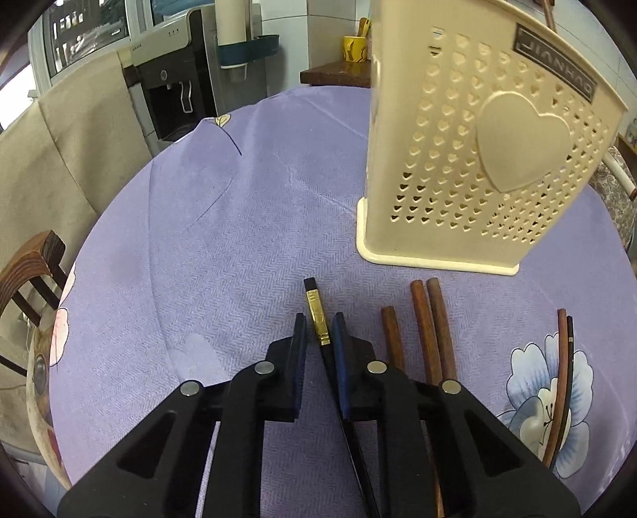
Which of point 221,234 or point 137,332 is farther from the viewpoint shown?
point 221,234

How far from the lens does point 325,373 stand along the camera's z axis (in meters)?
0.11

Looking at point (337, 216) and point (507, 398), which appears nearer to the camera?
point (507, 398)

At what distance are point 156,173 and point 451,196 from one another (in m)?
0.29

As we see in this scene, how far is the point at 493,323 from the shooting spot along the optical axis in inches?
4.77

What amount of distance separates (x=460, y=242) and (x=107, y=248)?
282 millimetres

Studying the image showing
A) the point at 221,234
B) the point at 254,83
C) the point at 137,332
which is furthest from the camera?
the point at 254,83

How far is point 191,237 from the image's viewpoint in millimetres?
166

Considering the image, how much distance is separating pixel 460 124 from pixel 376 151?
4.0 centimetres

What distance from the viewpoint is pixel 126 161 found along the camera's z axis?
59.4cm

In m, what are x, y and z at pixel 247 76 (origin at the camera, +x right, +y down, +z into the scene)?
(-0.209, -0.534, 0.556)

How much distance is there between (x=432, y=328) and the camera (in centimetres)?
12.0

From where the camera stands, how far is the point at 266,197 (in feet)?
0.62

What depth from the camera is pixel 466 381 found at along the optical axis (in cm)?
10.3

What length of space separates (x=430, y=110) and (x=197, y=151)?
261 millimetres

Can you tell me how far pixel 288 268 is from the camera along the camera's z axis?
0.15 m

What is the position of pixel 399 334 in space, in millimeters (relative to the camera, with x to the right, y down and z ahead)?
(43, 41, 120)

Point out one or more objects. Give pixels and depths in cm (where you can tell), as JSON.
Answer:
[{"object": "purple tablecloth", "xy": [207, 255], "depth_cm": 15.6}, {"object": "gold band", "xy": [317, 312]}, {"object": "water dispenser", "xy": [175, 84]}, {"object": "wooden chair", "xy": [28, 271]}]
